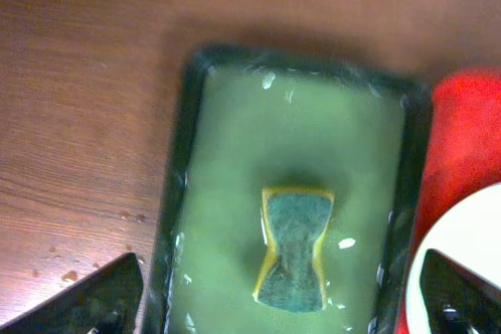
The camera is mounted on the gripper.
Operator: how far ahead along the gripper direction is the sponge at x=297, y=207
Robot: I'd say 5.4 inches.
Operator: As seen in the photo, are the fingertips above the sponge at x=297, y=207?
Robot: No.
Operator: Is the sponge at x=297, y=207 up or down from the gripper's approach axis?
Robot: It's down in the gripper's frame.
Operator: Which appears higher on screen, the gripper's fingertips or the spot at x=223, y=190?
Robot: The spot at x=223, y=190 is higher in the picture.
